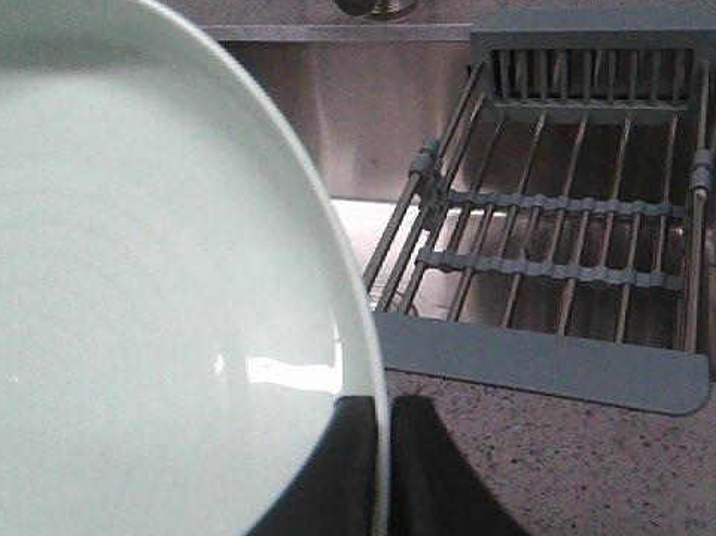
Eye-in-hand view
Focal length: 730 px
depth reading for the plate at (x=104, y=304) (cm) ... 15.7
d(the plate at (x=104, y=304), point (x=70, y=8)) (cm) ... 6.0
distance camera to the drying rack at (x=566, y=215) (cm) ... 53.3
